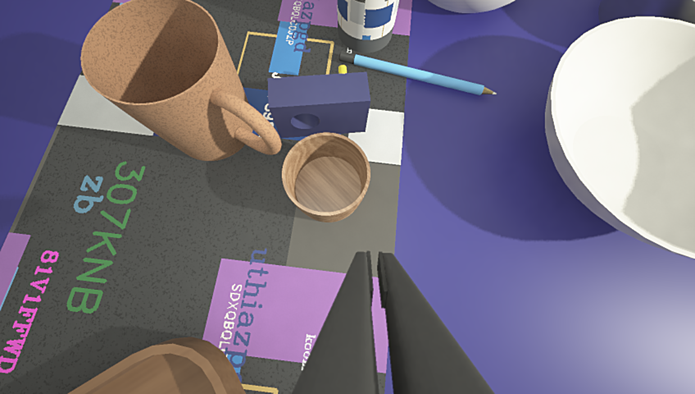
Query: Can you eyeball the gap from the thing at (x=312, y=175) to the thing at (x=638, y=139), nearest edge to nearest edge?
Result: 12.1 centimetres
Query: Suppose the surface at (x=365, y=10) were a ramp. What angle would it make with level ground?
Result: 90 deg
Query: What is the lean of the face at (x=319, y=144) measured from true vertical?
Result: 3 deg
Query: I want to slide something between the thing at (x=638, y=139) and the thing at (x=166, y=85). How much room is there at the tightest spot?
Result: 17.8 centimetres
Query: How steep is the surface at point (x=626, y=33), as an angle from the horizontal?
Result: 68 deg
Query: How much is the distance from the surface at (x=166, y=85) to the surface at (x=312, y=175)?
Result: 13.0 centimetres
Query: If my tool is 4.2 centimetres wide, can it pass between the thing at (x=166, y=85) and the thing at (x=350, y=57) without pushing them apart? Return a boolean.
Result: true
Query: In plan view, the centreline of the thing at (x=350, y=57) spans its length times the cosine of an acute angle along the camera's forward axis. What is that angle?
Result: 79 deg
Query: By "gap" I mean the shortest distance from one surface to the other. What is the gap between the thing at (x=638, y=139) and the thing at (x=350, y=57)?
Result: 4.1 centimetres
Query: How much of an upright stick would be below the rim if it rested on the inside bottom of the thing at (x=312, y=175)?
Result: 3.1 centimetres
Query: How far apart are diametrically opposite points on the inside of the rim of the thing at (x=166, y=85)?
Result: 7.3 centimetres
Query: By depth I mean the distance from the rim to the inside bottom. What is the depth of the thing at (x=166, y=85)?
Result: 8.1 centimetres
